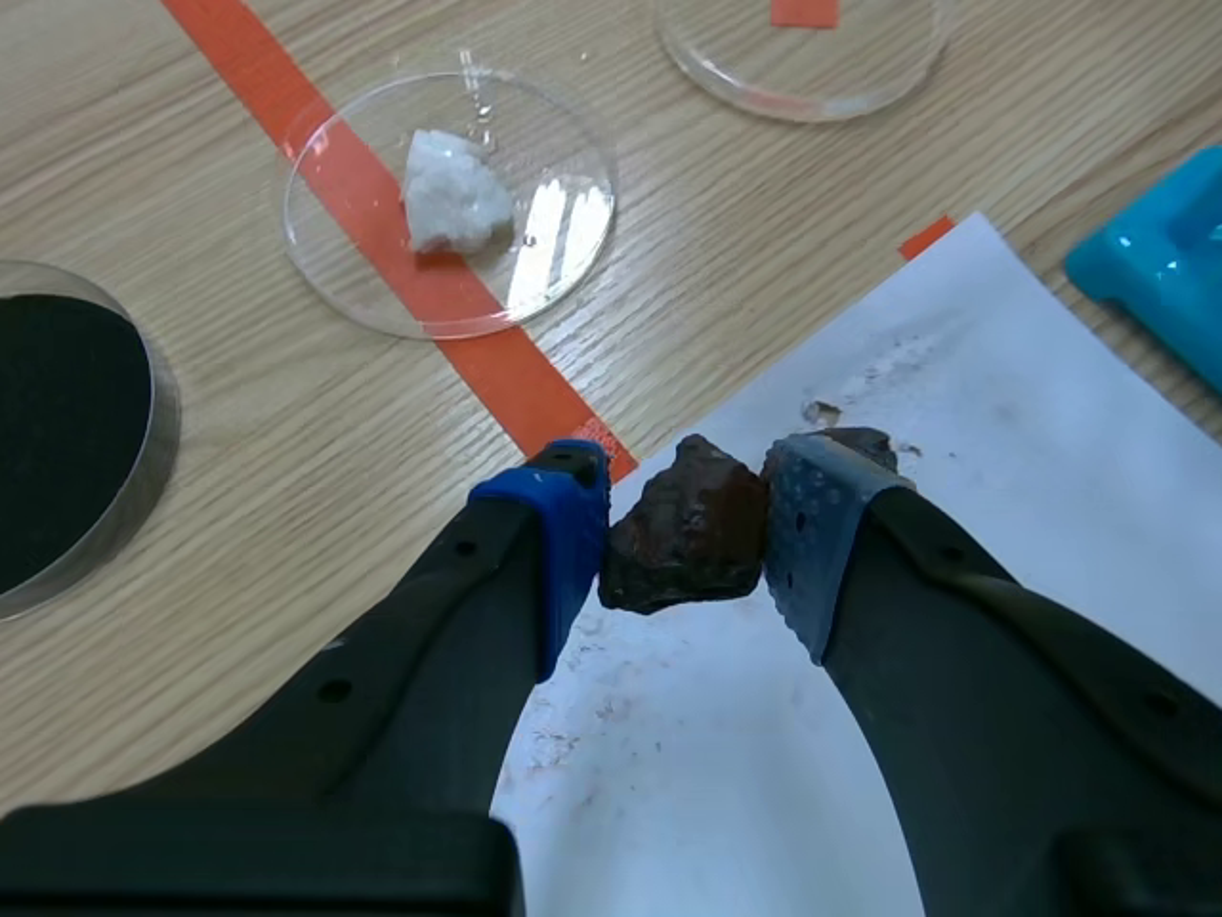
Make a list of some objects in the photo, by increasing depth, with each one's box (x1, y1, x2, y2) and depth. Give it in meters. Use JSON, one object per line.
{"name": "blue plastic object", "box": [468, 439, 611, 682], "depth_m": 0.107}
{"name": "white paper sheet", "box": [493, 216, 1222, 917], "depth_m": 0.157}
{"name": "black powder dish", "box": [0, 262, 178, 619], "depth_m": 0.177}
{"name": "blue plastic object", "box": [1065, 147, 1222, 392], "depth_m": 0.184}
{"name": "orange tape strip", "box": [162, 0, 636, 480], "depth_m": 0.186}
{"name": "white rock", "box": [403, 130, 514, 254], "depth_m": 0.191}
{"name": "clear glass petri dish", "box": [283, 69, 617, 340], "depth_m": 0.203}
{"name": "orange tape strip", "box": [899, 216, 957, 262], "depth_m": 0.206}
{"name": "clear glass petri dish", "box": [655, 0, 955, 122], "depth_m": 0.229}

